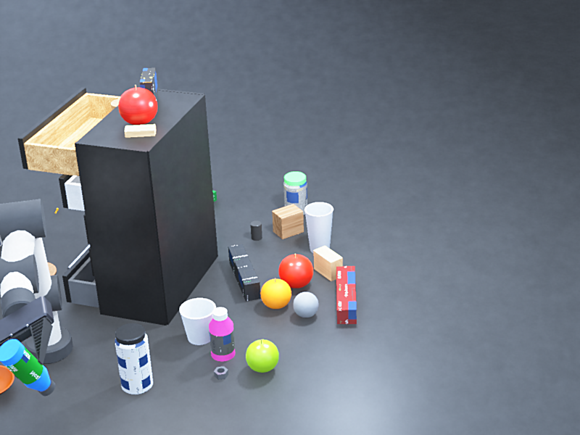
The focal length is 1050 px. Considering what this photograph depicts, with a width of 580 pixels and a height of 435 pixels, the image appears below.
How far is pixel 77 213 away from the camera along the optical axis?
282.5 cm

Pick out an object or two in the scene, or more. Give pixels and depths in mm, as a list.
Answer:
- nut (220, 373): 2184 mm
- cup (197, 320): 2247 mm

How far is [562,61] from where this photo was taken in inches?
143.69

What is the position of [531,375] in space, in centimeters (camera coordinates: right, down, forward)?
(49.8, 32.5, 216.4)

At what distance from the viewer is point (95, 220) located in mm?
2277

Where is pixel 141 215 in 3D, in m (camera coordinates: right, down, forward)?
(-0.316, -0.004, 2.230)

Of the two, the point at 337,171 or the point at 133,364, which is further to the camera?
the point at 337,171

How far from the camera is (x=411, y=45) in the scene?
150.98 inches

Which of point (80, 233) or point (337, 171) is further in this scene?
point (337, 171)

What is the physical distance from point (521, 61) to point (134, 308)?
189.4 cm

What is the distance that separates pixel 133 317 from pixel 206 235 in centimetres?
27.5

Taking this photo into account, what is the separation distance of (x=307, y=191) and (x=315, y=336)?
0.667m

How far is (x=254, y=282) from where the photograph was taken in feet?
7.923

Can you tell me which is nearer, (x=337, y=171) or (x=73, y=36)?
(x=337, y=171)

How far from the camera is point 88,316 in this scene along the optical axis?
94.59 inches

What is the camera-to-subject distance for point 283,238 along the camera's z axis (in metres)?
2.668

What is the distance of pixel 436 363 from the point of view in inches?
86.92

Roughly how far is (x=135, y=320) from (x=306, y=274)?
404mm
